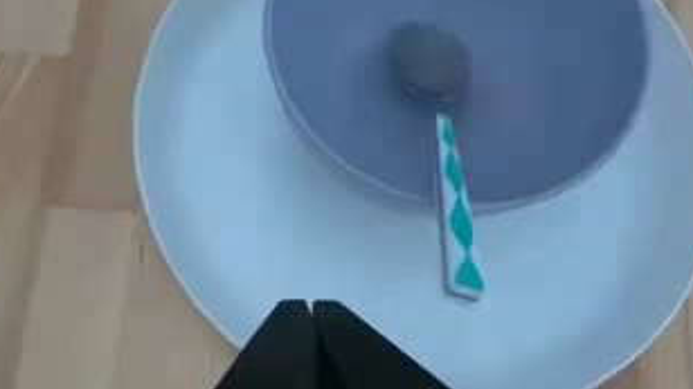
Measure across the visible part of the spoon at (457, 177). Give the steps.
True size ≈ 12.8 cm
Edge pixels: (419, 22), (485, 289)
Size in pixels = √((485 - 419)² + (289 - 22)²) = 275 px
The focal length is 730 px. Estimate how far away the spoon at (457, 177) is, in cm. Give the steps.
Distance = focal length · true size / size in pixels = 730 · 12.8 / 275 = 34.0 cm
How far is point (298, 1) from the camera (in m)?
0.302
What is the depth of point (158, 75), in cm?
34.1
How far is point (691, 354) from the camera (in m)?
0.323
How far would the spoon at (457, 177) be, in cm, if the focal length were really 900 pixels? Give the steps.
Distance = focal length · true size / size in pixels = 900 · 12.8 / 275 = 41.9 cm
